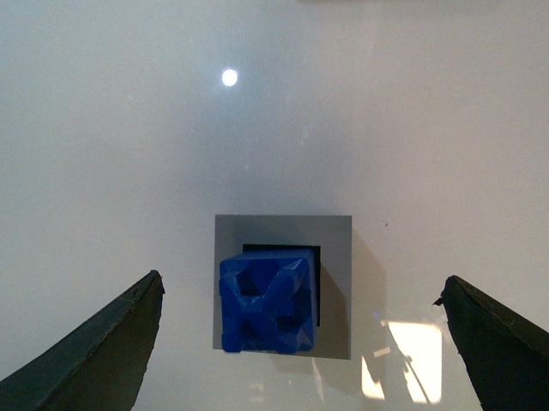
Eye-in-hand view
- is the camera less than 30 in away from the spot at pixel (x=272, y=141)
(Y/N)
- Y
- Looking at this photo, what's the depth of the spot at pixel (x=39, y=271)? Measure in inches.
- The camera is 13.3 in from the spot at pixel (x=39, y=271).
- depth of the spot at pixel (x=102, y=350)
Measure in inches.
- 2.8 in or so.
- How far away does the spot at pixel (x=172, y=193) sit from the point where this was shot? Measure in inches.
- The camera is 12.6 in from the spot at pixel (x=172, y=193).
